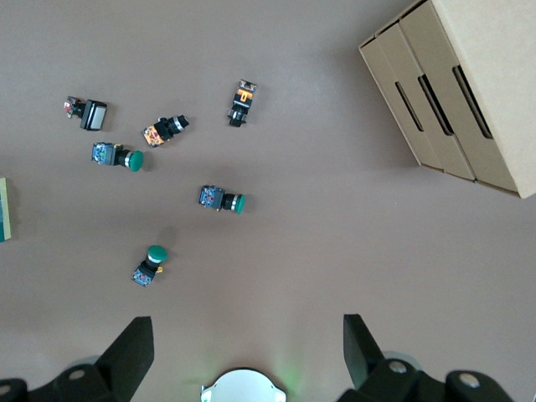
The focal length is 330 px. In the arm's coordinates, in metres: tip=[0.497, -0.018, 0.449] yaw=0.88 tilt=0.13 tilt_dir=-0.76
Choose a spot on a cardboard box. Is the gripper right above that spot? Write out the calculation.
Cardboard box: pixel (450, 63)
Where the gripper would land: (263, 176)
Error right in the image ~ 0.203 m
Error up in the image ~ 0.156 m
Image right, in the arm's axes = (cos(yaw), sin(yaw)) = (cos(0.88), sin(0.88)) = (0.637, 0.771)
Image up, in the arm's axes = (-sin(yaw), cos(yaw)) = (-0.771, 0.637)
Move = error right * image right + error up * image up = 0.203 * (0.637, 0.771) + 0.156 * (-0.771, 0.637) = (0.009, 0.256) m
Target = tip + move = (0.497, -0.018) + (0.009, 0.256) = (0.506, 0.238) m
Length of the move = sqrt(0.009**2 + 0.256**2) = 0.256 m
Lined up (within 0.02 m)? 0.256 >= 0.02, so no
